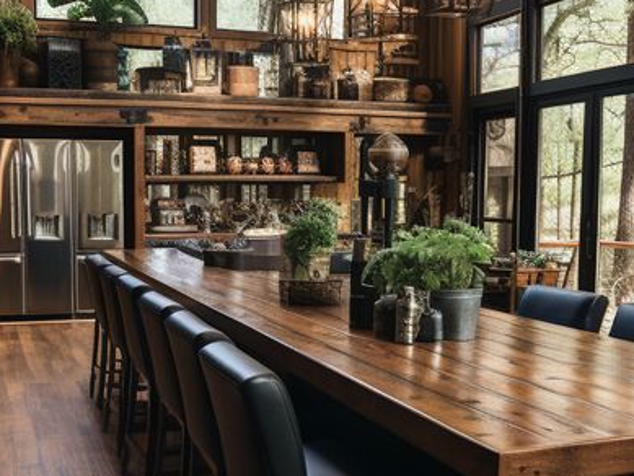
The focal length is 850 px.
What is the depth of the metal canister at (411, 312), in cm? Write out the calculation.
Opposite edges: (411, 286), (408, 345)
Actual size ≈ 18.6 cm
Size in pixels = √((411 - 408)² + (345 - 286)²) = 59 px
Distance = focal length × actual size / size in pixels = 850 × 18.6 / 59 = 268.0 cm
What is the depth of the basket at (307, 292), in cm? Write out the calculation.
Opposite edges: (279, 292), (343, 292)
Actual size ≈ 26.2 cm
Size in pixels = 343 - 279 = 64 px
Distance = focal length × actual size / size in pixels = 850 × 26.2 / 64 = 348.0 cm
